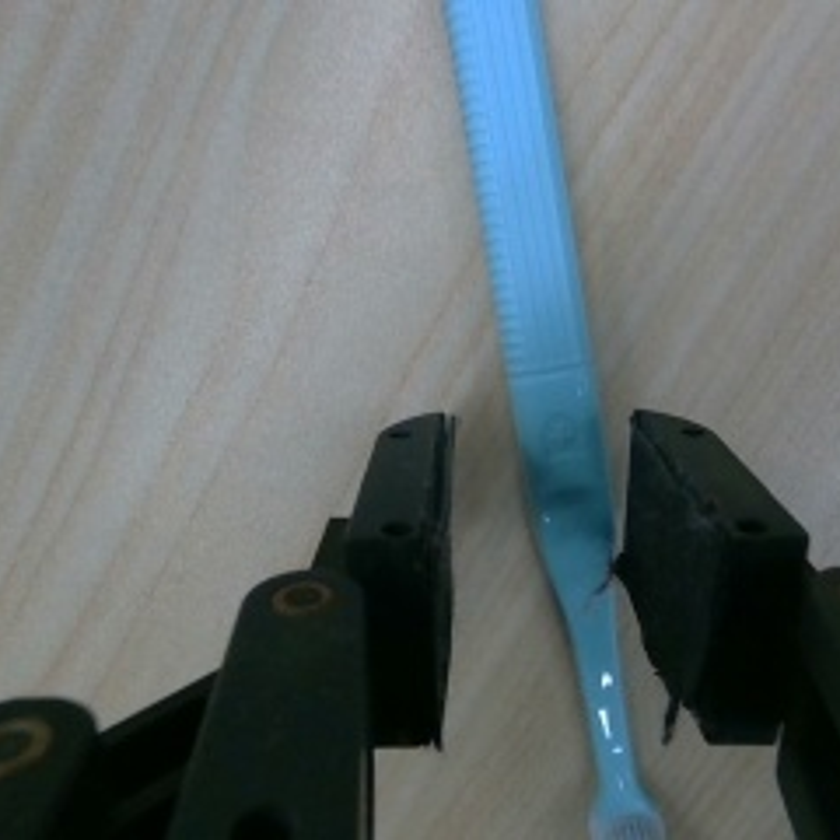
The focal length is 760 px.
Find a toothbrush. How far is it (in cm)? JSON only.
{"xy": [498, 40], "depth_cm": 10.2}
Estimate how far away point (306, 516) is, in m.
0.12
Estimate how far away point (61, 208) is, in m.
0.11
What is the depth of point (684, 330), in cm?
11.3
